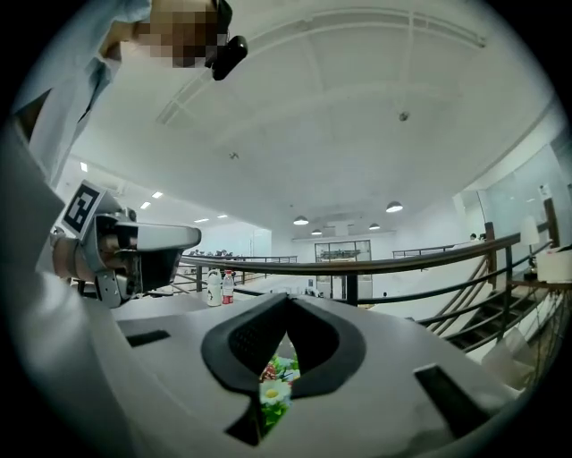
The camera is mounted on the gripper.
So how far away from us is the point at (215, 291) in this picture in m? Return JSON.
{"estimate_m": 0.72}
How far from the camera would you say the point at (401, 300) is in m? Return JSON.
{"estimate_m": 0.59}
Of the point at (220, 267) and the point at (267, 164), which sits deeper in the scene? Return JSON.
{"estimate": "point at (267, 164)"}
what depth is the point at (201, 121) at
Measure in m. Return JSON.
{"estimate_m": 2.05}
